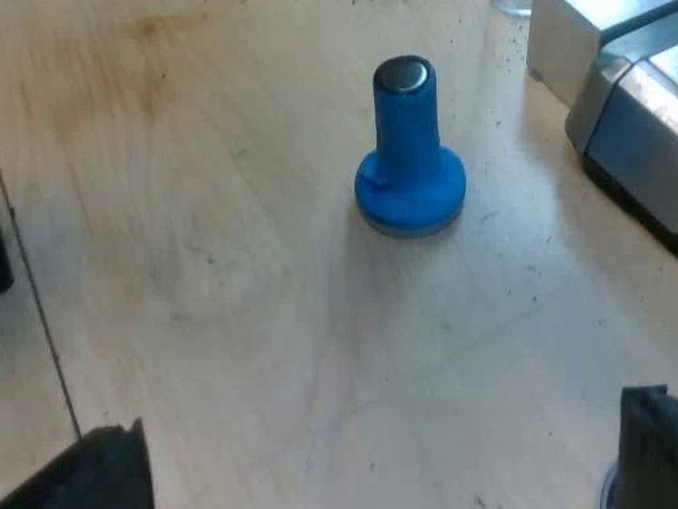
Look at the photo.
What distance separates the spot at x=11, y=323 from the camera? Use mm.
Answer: about 348 mm
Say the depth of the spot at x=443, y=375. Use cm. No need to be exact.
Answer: about 31 cm
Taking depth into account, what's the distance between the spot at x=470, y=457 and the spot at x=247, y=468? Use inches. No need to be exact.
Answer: about 3 in
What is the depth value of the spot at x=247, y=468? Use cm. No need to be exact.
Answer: about 29 cm
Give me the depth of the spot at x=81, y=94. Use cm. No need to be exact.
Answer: about 44 cm
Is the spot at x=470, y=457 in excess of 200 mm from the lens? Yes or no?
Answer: yes
